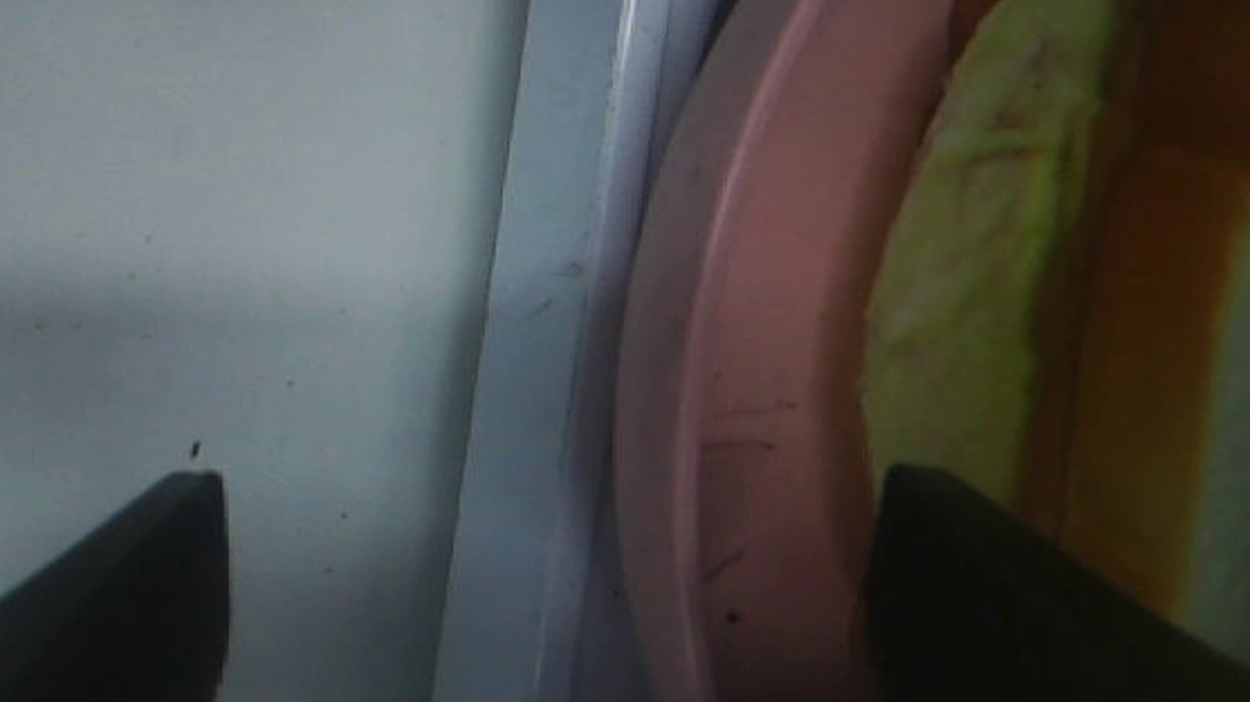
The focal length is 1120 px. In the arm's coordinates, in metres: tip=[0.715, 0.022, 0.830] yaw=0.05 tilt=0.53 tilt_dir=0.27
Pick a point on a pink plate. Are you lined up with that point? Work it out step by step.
Pink plate: pixel (743, 483)
Going straight down, the gripper lands at: (295, 332)
Offset right in the image: about 0.051 m
Offset up in the image: about -0.016 m
Image right, in the arm's axes = (cos(yaw), sin(yaw)) = (cos(0.05), sin(0.05)) = (0.999, 0.050)
Image up, in the arm's axes = (-sin(yaw), cos(yaw)) = (-0.050, 0.999)
Move = offset right * image right + offset up * image up = 0.051 * (0.999, 0.050) + (-0.016) * (-0.050, 0.999) = (0.052, -0.013) m
Target = tip + move = (0.715, 0.022) + (0.052, -0.013) = (0.767, 0.009) m
Distance to move = sqrt(0.052^2 + (-0.013)^2) = 0.054 m
Lined up (within 0.02 m)? 0.054 >= 0.02, so no
